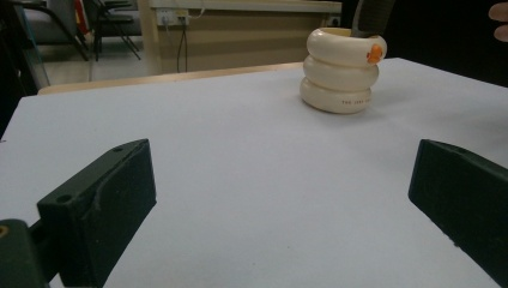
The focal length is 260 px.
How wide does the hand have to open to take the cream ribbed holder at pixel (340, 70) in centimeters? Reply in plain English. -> A gripper closing on the cream ribbed holder at pixel (340, 70) needs an opening of about 9.7 cm.
